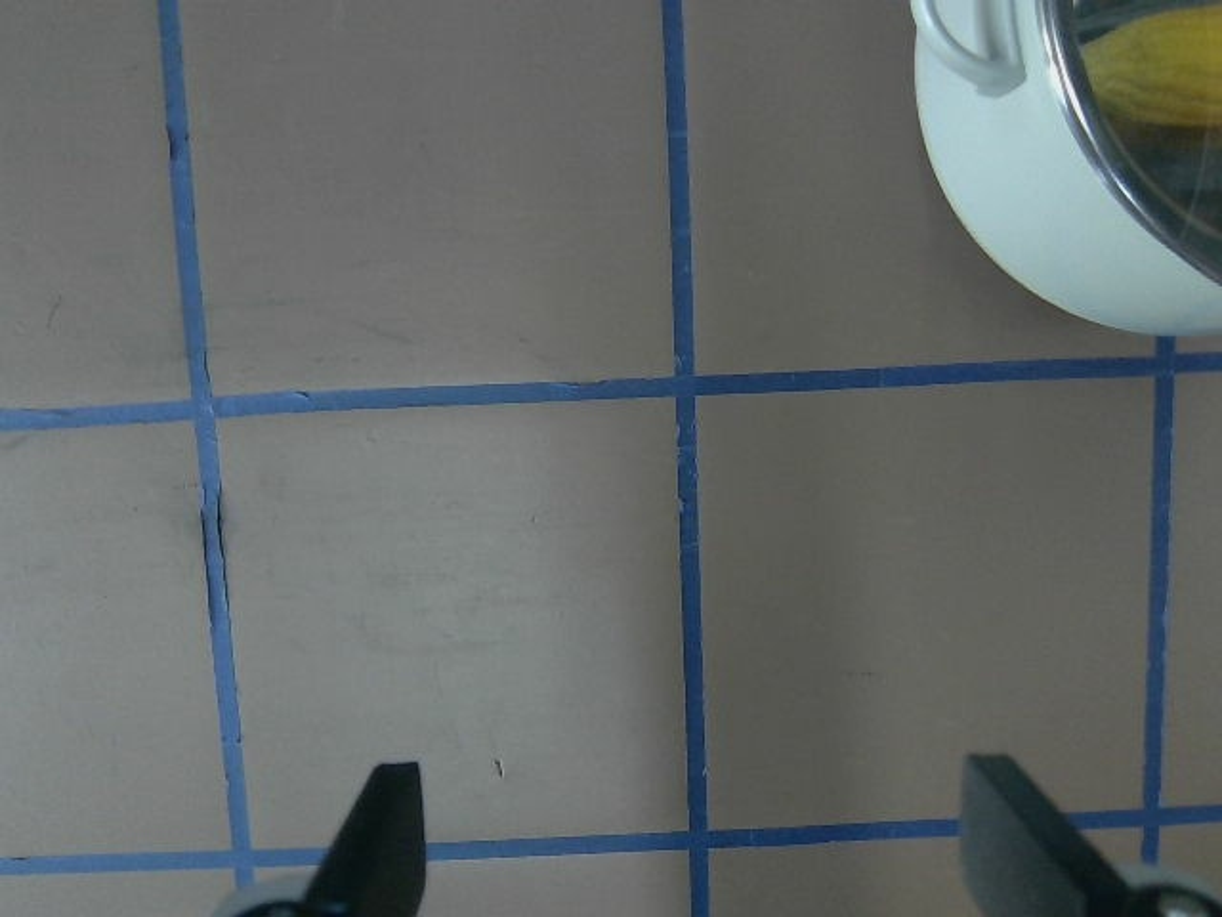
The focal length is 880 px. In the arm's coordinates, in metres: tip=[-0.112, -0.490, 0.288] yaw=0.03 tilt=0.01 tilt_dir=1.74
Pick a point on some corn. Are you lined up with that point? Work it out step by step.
Corn: at (1156, 67)
Where the gripper would land: (642, 522)
Gap right in the picture ≈ 0.198 m
Gap up in the picture ≈ 0.190 m
Picture right, in the arm's axes = (cos(yaw), sin(yaw)) = (cos(0.03), sin(0.03)) = (1.000, 0.030)
Picture up, in the arm's axes = (-sin(yaw), cos(yaw)) = (-0.030, 1.000)
Move = gap right * picture right + gap up * picture up = 0.198 * (1.000, 0.030) + 0.190 * (-0.030, 1.000) = (0.192, 0.196) m
New position = tip + move = (-0.112, -0.490) + (0.192, 0.196) = (0.080, -0.294) m
Distance to move = sqrt(0.192^2 + 0.196^2) = 0.274 m
Lined up (within 0.02 m)? 0.274 >= 0.02, so no
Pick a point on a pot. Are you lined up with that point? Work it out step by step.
Pot: at (1083, 191)
Where the gripper would land: (642, 522)
Gap right in the picture ≈ 0.156 m
Gap up in the picture ≈ 0.137 m
Picture right, in the arm's axes = (cos(yaw), sin(yaw)) = (cos(0.03), sin(0.03)) = (1.000, 0.030)
Picture up, in the arm's axes = (-sin(yaw), cos(yaw)) = (-0.030, 1.000)
Move = gap right * picture right + gap up * picture up = 0.156 * (1.000, 0.030) + 0.137 * (-0.030, 1.000) = (0.152, 0.142) m
New position = tip + move = (-0.112, -0.490) + (0.152, 0.142) = (0.040, -0.348) m
Distance to move = sqrt(0.152^2 + 0.142^2) = 0.208 m
Lined up (within 0.02 m)? 0.208 >= 0.02, so no
